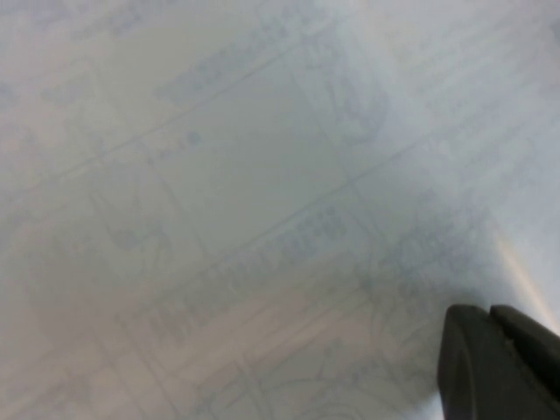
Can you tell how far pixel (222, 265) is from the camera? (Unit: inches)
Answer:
4.4 inches.
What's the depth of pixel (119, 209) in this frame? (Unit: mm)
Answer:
108 millimeters.
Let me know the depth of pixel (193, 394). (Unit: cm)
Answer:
10.8 centimeters.
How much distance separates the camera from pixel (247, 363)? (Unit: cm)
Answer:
11.1 centimeters.
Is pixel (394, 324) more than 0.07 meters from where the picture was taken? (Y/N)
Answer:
Y.
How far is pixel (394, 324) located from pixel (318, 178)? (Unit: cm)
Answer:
5.6 centimeters.
